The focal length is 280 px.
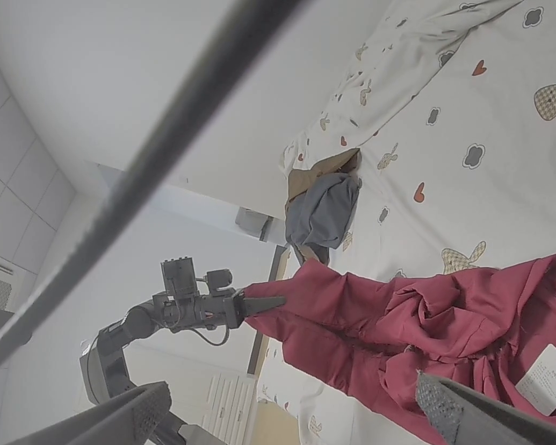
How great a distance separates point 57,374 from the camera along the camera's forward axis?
2.351 meters

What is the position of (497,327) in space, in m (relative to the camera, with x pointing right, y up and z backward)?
(0.216, -0.099, -0.214)

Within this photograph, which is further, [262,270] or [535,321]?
[262,270]

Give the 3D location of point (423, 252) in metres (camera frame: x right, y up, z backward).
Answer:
(0.251, -0.049, -0.445)

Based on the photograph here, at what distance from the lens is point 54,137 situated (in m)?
2.313

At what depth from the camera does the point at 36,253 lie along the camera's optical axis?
2732 millimetres

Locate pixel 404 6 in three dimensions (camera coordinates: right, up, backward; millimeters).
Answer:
(391, 706, -725)

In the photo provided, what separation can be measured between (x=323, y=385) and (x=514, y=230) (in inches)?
21.69

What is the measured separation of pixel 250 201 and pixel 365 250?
198.4 centimetres

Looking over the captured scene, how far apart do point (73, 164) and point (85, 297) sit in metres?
1.524

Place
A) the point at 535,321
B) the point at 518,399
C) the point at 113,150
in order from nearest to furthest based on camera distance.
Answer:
1. the point at 518,399
2. the point at 535,321
3. the point at 113,150

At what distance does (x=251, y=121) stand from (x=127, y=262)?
2.525 meters

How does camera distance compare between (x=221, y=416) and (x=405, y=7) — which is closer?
(x=405, y=7)

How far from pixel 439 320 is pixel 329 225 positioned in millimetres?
550

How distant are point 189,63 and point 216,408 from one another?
9.502 ft

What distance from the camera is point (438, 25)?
483 millimetres

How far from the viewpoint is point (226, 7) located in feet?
3.488

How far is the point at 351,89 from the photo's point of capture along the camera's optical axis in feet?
3.206

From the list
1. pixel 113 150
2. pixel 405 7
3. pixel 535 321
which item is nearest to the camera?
pixel 535 321

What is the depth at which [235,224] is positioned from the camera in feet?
11.715

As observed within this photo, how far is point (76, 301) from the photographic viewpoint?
2.799 meters

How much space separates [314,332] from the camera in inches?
18.02

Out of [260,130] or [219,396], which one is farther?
[219,396]
